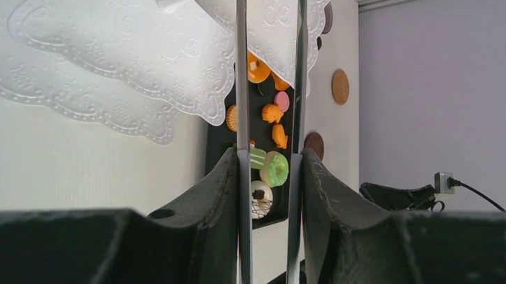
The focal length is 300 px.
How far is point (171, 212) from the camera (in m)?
0.07
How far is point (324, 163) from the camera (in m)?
0.79
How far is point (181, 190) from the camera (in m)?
0.45
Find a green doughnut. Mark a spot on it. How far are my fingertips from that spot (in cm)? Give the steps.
Where the fingertips would meet: at (272, 152), depth ≈ 14.9 cm
Green doughnut: at (274, 171), depth ≈ 58.0 cm
Forward = object depth - fingertip depth = 58.0 - 14.9 = 43.1 cm
Right of the fingertips ≈ 0.0 cm
Down from the fingertips ≈ 8.7 cm
Distance = √(forward² + right² + down²) = √(43.1² + 0.0² + 8.7²) = 44.0 cm
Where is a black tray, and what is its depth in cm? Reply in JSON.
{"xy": [220, 136], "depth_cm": 51.0}
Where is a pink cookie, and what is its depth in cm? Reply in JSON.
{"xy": [281, 99], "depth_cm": 63.0}
